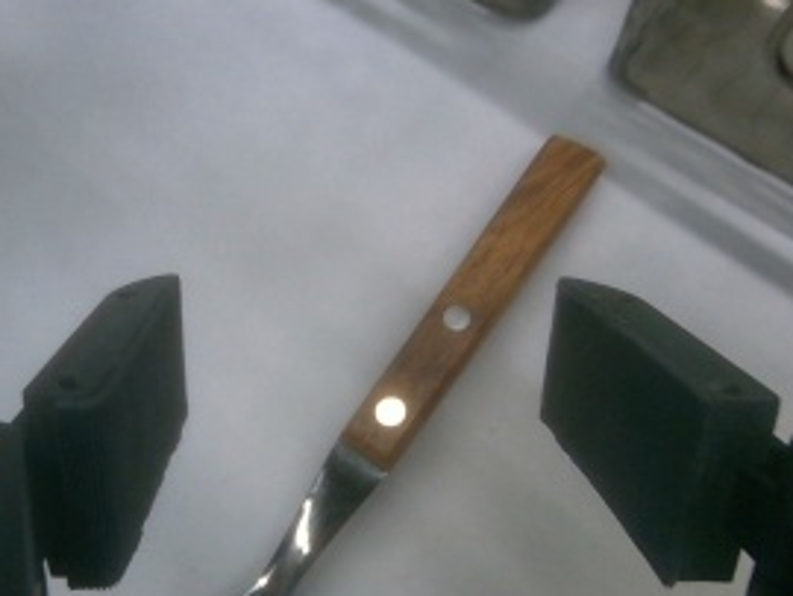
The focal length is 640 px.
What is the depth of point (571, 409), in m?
0.09
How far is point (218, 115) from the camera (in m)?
0.20
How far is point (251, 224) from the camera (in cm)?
18.3
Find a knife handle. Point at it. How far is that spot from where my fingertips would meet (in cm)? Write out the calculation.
Where the fingertips would meet: pixel (357, 313), depth ≈ 11.2 cm
Knife handle: pixel (547, 195), depth ≈ 15.8 cm
Forward = object depth - fingertip depth = 15.8 - 11.2 = 4.6 cm
Right of the fingertips ≈ 5.1 cm
Down from the fingertips ≈ -2.7 cm
Total distance = √(forward² + right² + down²) = √(4.6² + 5.1² + (-2.7)²) = 7.4 cm
